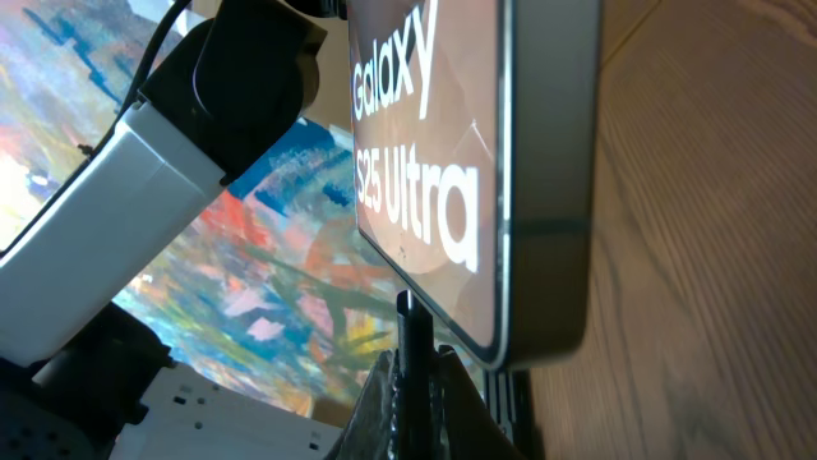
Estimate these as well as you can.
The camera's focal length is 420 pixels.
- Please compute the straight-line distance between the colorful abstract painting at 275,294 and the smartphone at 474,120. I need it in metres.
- About 1.219 meters
